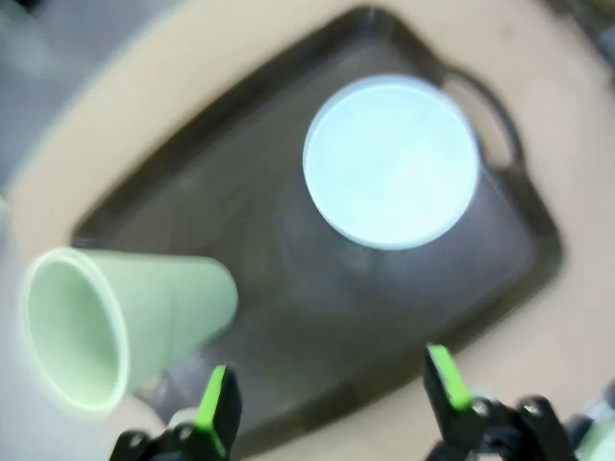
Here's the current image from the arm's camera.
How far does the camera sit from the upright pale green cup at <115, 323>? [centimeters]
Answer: Approximately 13.6 cm
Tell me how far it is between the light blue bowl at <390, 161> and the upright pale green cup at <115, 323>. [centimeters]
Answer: Approximately 18.4 cm
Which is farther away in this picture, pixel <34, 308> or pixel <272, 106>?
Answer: Pixel <272, 106>
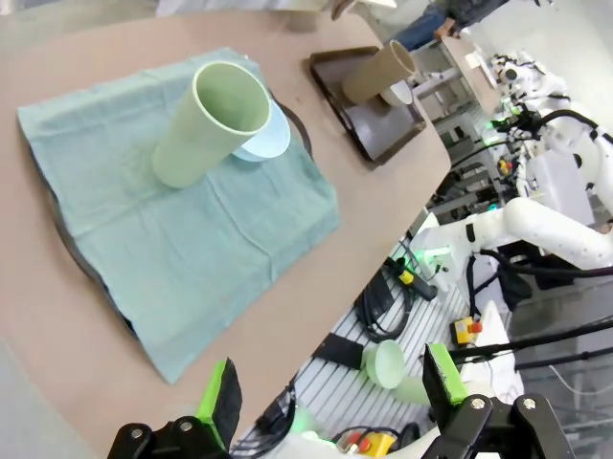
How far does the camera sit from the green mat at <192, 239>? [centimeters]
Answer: Approximately 41.6 cm
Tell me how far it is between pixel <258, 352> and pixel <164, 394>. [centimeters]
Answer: Approximately 14.1 cm
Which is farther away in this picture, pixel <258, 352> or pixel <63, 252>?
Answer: Pixel <258, 352>
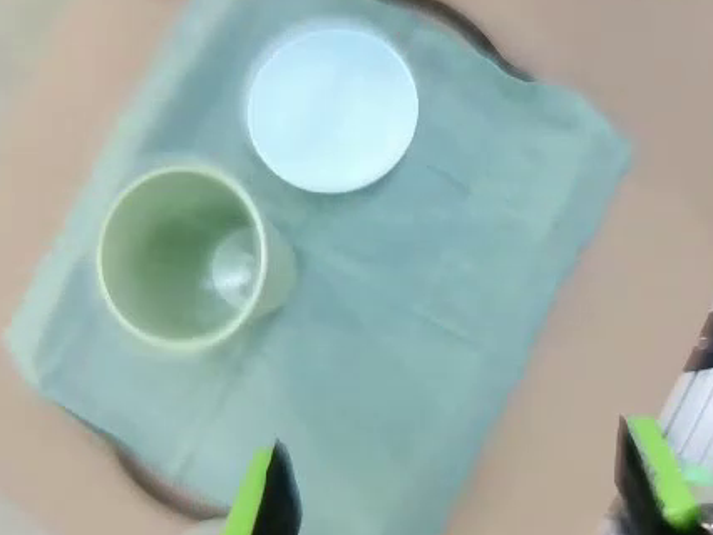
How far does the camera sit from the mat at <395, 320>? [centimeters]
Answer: Approximately 43.0 cm
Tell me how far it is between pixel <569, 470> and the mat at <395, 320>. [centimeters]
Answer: Approximately 18.0 cm
